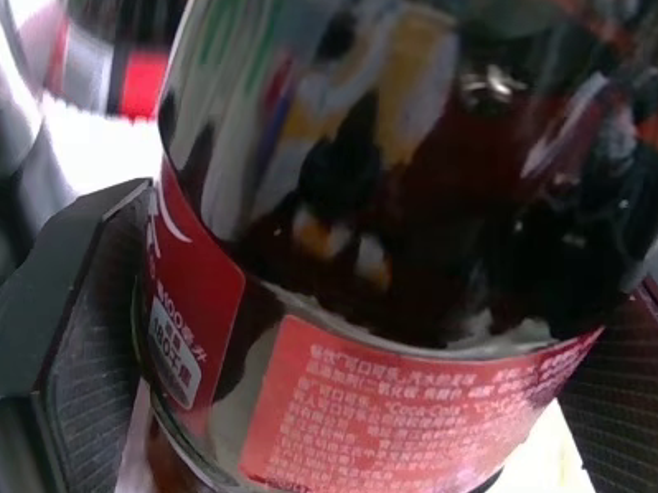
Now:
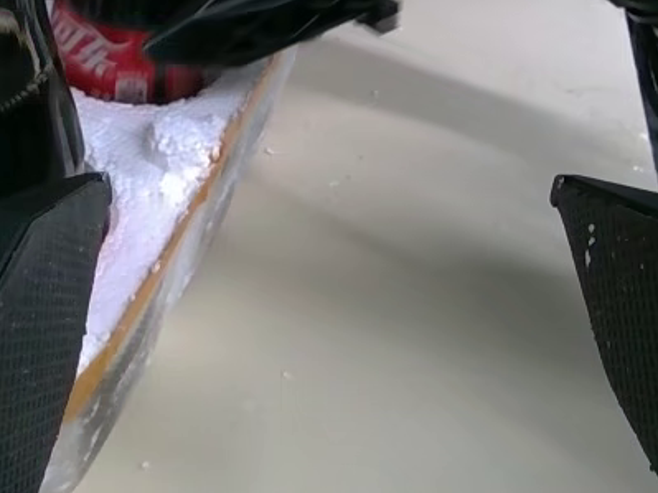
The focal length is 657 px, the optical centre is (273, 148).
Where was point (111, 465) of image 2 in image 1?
out of view
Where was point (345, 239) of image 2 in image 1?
hidden
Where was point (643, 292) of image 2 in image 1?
on the gripper
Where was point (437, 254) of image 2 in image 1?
hidden
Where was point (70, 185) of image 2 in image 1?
on the gripper
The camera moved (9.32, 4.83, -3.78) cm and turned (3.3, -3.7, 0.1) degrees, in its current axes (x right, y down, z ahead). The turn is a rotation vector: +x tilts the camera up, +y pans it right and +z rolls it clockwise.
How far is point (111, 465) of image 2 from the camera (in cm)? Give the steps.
Match in image 1: out of view, so can't triangulate
Depth ≈ 20.8 cm
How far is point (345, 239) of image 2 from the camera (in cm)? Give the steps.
Match in image 1: hidden, so can't triangulate
Depth ≈ 31.1 cm
